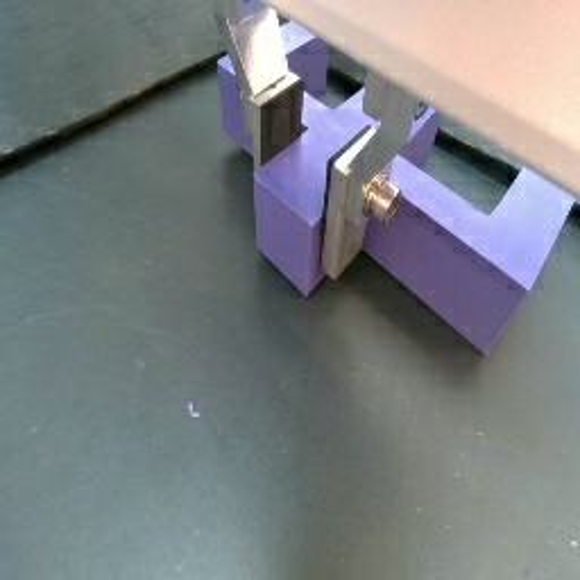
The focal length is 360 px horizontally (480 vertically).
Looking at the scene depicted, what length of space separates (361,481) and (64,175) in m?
0.186

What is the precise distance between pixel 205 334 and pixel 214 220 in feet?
0.167

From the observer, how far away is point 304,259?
140mm

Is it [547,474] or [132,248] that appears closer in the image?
[547,474]

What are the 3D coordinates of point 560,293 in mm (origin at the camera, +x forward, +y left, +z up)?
(151, -119, 0)

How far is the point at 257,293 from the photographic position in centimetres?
14.9

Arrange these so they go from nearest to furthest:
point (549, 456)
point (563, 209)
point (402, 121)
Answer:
1. point (402, 121)
2. point (549, 456)
3. point (563, 209)

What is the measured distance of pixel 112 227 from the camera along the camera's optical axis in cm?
16.8

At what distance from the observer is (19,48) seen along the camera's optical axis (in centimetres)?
18.7

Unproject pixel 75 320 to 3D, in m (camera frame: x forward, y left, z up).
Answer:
(0.141, 0.083, -0.008)

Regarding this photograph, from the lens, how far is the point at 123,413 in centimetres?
12.1

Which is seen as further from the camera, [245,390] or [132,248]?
[132,248]

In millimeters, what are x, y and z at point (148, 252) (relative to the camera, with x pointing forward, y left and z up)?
(160, 61, 14)

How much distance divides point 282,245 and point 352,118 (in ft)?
0.188

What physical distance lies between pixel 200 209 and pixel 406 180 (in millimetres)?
97

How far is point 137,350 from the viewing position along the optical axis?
0.134 m

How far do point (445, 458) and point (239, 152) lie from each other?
0.503ft

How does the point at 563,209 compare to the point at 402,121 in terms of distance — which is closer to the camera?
the point at 402,121

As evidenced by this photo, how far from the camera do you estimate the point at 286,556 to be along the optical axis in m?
0.100

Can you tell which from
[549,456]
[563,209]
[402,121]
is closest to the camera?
[402,121]

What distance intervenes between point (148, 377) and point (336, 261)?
7.7cm

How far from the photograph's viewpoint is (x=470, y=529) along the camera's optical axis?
0.104 metres

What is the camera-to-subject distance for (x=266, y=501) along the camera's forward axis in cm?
10.7
